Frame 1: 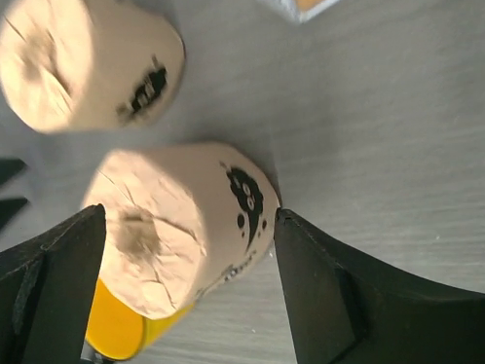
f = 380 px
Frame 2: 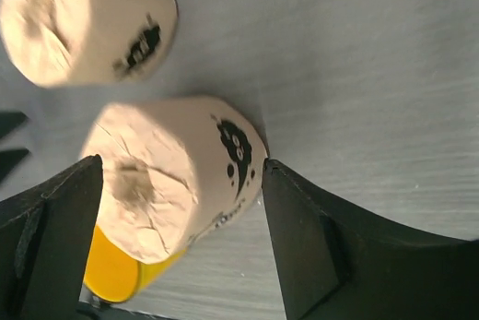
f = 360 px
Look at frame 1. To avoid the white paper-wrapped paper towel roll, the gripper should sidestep right.
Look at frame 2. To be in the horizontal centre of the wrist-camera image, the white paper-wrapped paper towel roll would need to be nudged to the right.
